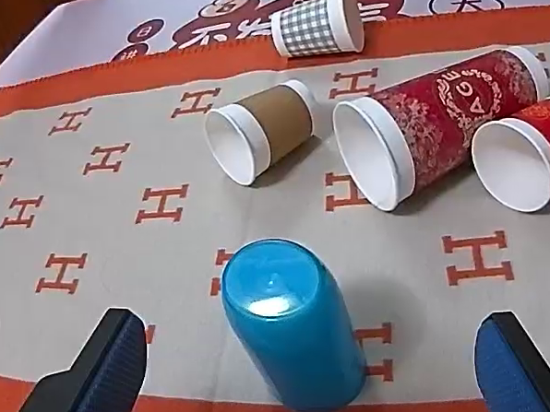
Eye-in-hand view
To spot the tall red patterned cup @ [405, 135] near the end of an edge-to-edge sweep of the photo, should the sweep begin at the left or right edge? left
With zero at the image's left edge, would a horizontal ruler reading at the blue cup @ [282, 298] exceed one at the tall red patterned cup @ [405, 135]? no
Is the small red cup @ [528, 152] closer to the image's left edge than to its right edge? no
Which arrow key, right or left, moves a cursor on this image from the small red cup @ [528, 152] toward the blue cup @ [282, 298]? left
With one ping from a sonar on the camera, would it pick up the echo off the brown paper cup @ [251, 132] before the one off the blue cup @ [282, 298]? no
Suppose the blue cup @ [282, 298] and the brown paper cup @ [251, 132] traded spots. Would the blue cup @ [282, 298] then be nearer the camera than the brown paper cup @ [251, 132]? no
